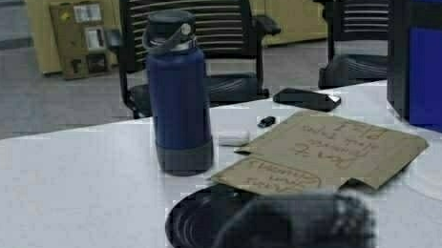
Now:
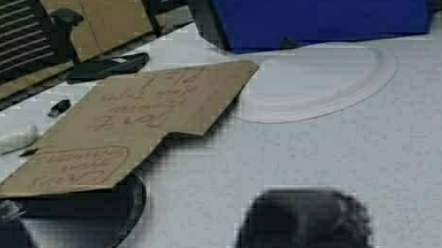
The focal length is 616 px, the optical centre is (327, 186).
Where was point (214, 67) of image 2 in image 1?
[393, 133]
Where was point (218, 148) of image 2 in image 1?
[384, 202]
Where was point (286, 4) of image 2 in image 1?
out of view
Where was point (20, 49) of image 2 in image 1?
[220, 37]
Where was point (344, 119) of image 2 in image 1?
out of view
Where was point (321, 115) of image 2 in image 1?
out of view
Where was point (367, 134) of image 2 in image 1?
out of view
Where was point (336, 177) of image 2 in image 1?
out of view
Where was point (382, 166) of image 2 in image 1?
out of view
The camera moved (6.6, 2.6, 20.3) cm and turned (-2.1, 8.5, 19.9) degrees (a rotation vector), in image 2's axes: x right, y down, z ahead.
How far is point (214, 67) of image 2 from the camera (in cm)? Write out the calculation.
In image 1: (393, 133)
Lens distortion: small
With the camera's turn undone = (393, 133) rotated by (2.1, -8.5, -19.9) degrees = (277, 107)
Parallax in x = 277 - 214 = 63 px
Pixels from centre = 277 - 327 = -50 px
Depth = (focal length × move right - pixels from centre × move ahead) / parallax = (616 × 6.6 - (-50) × 20.3) / 63 = (4065.6 - (-1015)) / 63 = 5080.6 / 63 = 80.6 cm
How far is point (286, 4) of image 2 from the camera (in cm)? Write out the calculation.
In image 1: out of view, so can't triangulate
Estimated depth ≈ 79.3 cm
